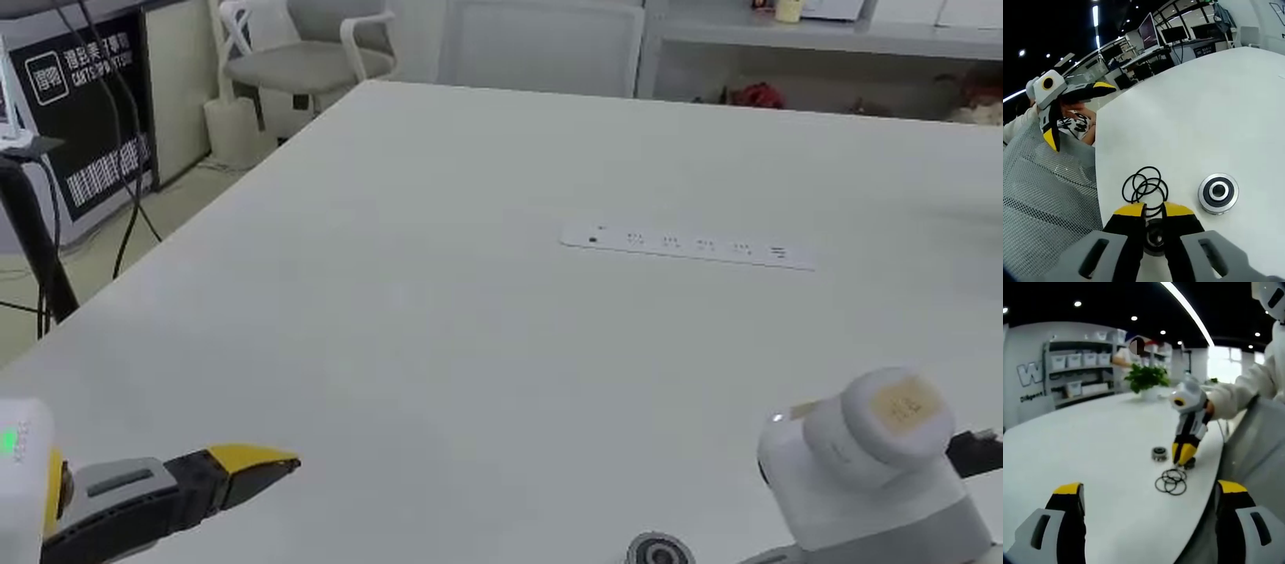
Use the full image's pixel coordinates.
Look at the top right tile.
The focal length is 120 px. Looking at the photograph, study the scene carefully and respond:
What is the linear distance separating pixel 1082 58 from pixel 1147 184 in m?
5.873

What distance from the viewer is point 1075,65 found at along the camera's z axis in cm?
407.2

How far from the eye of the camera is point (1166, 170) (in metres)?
0.163

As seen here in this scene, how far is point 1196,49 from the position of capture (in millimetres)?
1475

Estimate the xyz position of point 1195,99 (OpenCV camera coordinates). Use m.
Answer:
(0.111, -0.092, 0.249)

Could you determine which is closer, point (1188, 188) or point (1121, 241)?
point (1121, 241)

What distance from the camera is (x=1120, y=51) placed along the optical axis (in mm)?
2944

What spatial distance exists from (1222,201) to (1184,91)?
28.2 centimetres

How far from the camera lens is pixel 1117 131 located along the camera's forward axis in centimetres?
30.0

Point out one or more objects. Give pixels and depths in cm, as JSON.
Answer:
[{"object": "dark metal wheel", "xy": [1154, 235], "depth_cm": 9.1}]

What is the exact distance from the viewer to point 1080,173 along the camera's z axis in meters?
0.229

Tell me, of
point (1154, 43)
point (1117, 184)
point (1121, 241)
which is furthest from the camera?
point (1154, 43)

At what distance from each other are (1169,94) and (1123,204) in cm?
28.7

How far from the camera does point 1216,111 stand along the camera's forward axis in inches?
7.56

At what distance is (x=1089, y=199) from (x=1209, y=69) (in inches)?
20.21

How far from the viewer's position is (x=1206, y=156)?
0.146 metres

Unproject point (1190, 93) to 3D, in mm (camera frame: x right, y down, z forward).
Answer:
(113, -119, 277)

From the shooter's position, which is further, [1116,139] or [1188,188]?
[1116,139]
